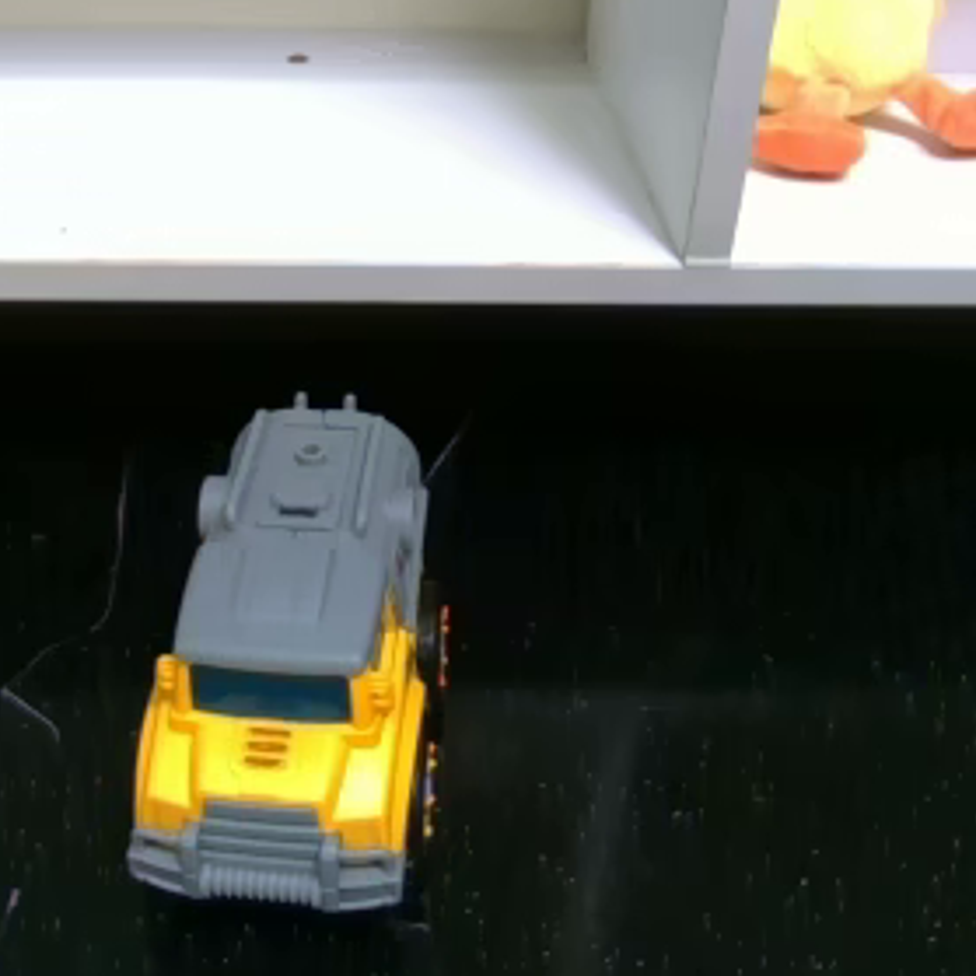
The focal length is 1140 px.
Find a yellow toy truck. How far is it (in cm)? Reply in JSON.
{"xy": [288, 757], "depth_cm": 22.1}
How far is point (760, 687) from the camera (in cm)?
30.4
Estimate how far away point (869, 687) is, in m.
0.304
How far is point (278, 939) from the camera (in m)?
0.240
